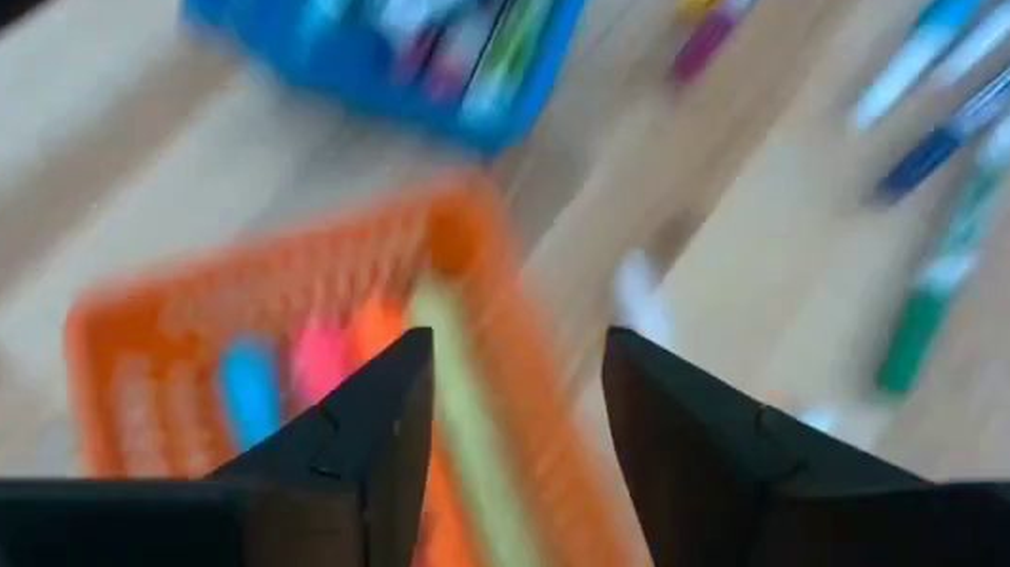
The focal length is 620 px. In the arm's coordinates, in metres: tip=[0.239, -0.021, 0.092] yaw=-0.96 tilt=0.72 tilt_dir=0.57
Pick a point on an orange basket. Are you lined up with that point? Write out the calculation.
Orange basket: pixel (160, 381)
Where the gripper would land if lowered straight down: (493, 412)
Gap right in the picture ≈ -0.093 m
Gap up in the picture ≈ 0.007 m
Picture right, in the arm's axes = (cos(yaw), sin(yaw)) = (cos(-0.96), sin(-0.96)) = (0.574, -0.819)
Picture up, in the arm's axes = (-sin(yaw), cos(yaw)) = (0.819, 0.574)
Move = gap right × picture right + gap up × picture up = -0.093 × (0.574, -0.819) + 0.007 × (0.819, 0.574) = (-0.048, 0.080) m
Goal = tip + move = (0.239, -0.021) + (-0.048, 0.080) = (0.191, 0.059) m
Length of the move = √((-0.048)² + 0.080²) = 0.093 m
Lined up (within 0.02 m)? 0.093 ≥ 0.02, so no
